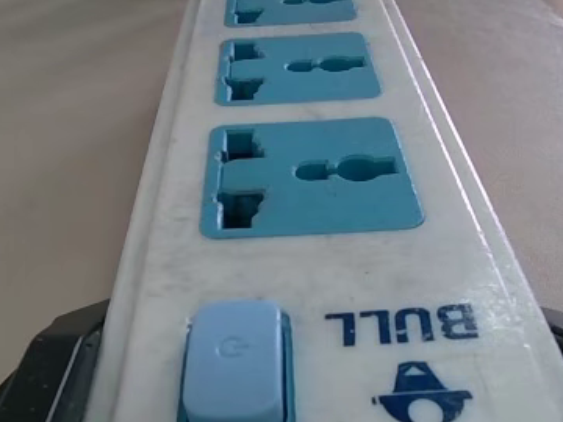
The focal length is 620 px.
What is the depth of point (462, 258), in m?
0.08
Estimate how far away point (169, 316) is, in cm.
7.4
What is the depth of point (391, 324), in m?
0.07
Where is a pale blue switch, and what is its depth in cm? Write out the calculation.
Location: (233, 388)
Opposite edges: (185, 371), (283, 371)
Apparent span = 283 - 185 = 98 px
Actual span ≈ 1.0 cm
Depth = focal length × actual span / apparent span = 620 × 1.0 / 98 = 6.3 cm
